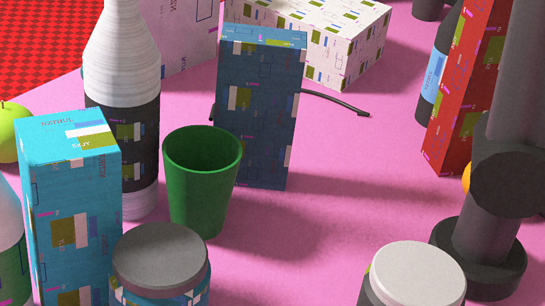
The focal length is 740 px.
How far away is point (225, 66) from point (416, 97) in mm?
402

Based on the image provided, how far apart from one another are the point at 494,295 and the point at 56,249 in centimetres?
43.9

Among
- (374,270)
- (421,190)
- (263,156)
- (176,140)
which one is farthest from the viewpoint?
(421,190)

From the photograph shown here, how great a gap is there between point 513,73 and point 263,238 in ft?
1.055

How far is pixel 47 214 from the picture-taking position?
0.612m

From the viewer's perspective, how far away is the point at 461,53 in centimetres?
86.1

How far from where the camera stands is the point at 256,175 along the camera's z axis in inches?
34.21

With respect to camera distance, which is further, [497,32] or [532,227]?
[532,227]

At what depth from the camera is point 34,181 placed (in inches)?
23.07

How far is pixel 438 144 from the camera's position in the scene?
0.931 meters

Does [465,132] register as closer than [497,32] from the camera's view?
No

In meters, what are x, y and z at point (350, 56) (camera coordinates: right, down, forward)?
(0.110, -0.136, 1.047)

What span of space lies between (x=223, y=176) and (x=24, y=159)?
209 mm

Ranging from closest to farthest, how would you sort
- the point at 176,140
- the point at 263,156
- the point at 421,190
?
the point at 176,140 < the point at 263,156 < the point at 421,190

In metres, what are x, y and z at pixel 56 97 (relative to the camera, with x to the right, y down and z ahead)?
(-0.287, -0.074, 0.986)

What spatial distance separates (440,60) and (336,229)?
0.283 m

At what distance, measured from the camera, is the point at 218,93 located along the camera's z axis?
2.632ft

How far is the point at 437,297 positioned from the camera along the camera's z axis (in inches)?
23.59

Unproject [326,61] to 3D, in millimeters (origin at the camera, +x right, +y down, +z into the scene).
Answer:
(78, -131, 1060)

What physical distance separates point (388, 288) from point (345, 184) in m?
0.312

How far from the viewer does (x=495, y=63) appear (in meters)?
0.846

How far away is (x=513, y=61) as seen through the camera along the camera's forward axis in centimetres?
64.3
